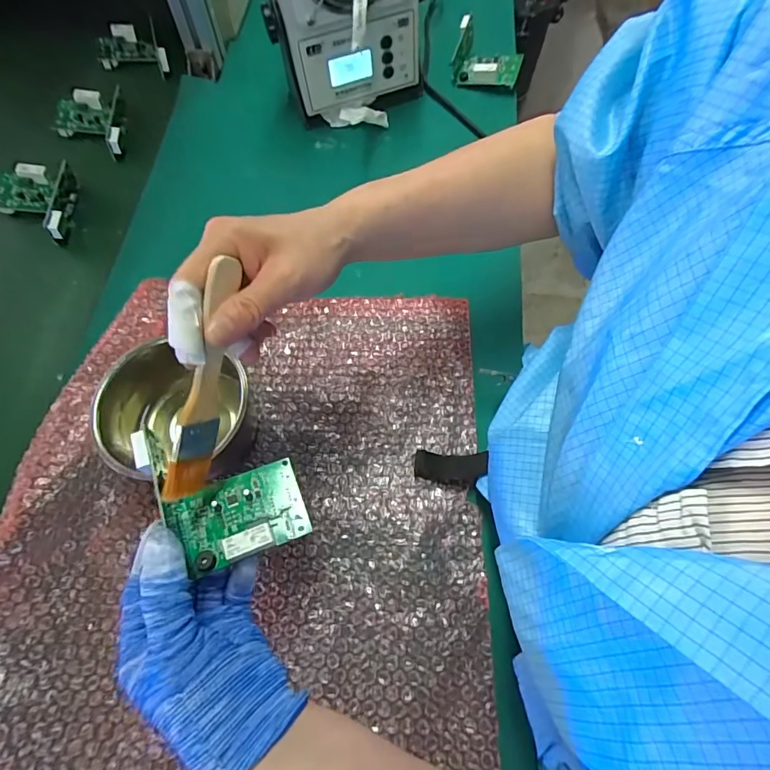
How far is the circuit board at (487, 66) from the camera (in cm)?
60.8
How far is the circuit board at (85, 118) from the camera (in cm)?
58.8
